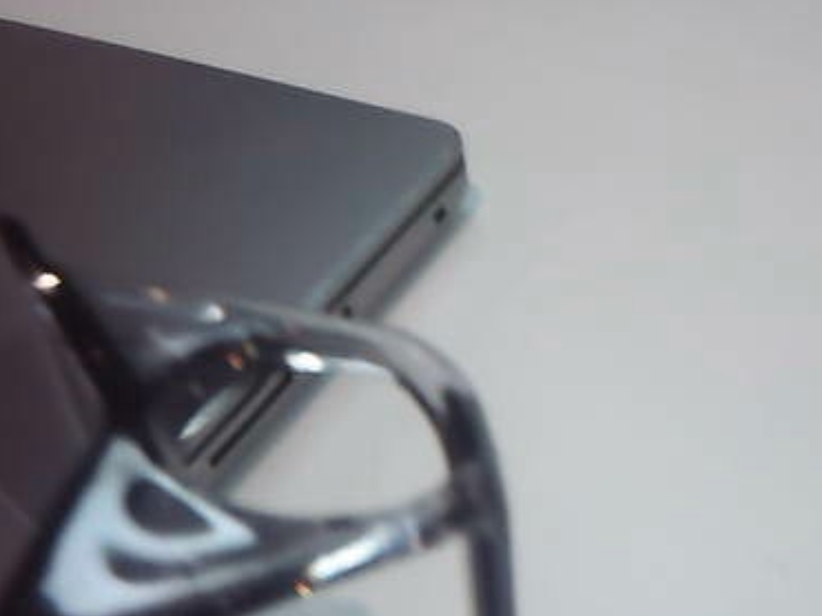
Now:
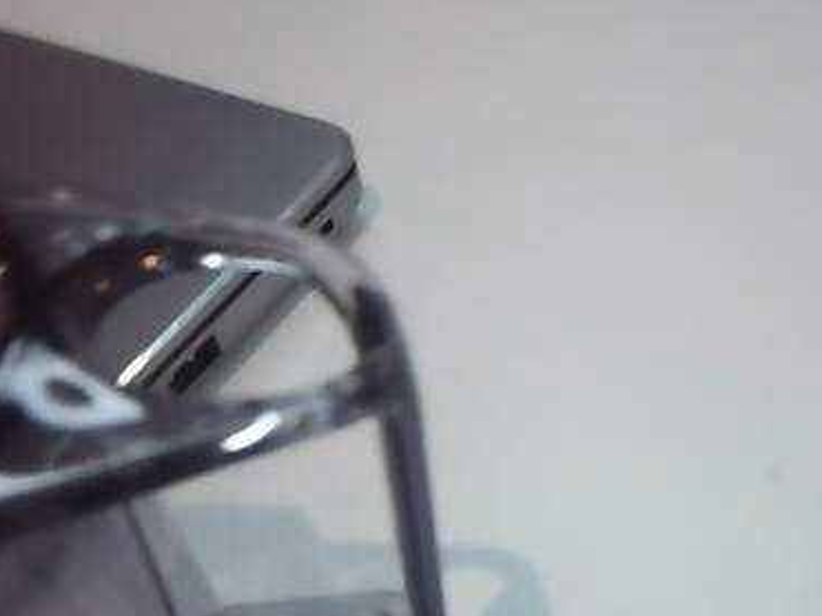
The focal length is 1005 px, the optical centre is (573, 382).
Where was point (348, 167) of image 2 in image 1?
[457, 161]
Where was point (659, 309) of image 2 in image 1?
[745, 280]
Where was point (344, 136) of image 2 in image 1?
[452, 131]
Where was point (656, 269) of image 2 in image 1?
[740, 246]
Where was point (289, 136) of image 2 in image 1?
[400, 135]
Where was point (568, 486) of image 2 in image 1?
[674, 432]
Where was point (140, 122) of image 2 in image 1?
[264, 128]
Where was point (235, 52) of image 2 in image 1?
[334, 74]
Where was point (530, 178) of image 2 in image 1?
[615, 172]
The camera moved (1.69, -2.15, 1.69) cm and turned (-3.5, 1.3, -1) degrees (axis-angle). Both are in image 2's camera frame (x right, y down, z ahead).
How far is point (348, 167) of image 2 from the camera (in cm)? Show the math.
Match in image 1: (457, 161)
Lens distortion: small
Without the rotation = (457, 161) rotated by (3.5, -1.3, 1) degrees = (436, 93)
Disparity in x = 436 - 348 = 88 px
Pixels from centre = 436 - 573 = -137 px
Depth = (focal length · move right - pixels from centre · move ahead) / disparity = (1005 · 1.69 - (-137) · 1.69) / 88 = (1698.45 - (-231.53)) / 88 = 1929.98 / 88 = 21.9 cm
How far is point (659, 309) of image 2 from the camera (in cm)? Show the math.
Match in image 1: (745, 280)
Lens distortion: small
Without the rotation = (745, 280) rotated by (3.5, -1.3, 1) degrees = (725, 221)
Disparity in y = 221 - 309 = -88 px
Pixels from centre = 221 - 382 = -161 px
Depth = (focal length · move down - pixels from centre · move ahead) / disparity = (1005 · (-2.15) - (-161) · 1.69) / (-88) = (-2160.75 - (-272.09)) / (-88) = -1888.66 / (-88) = 21.5 cm
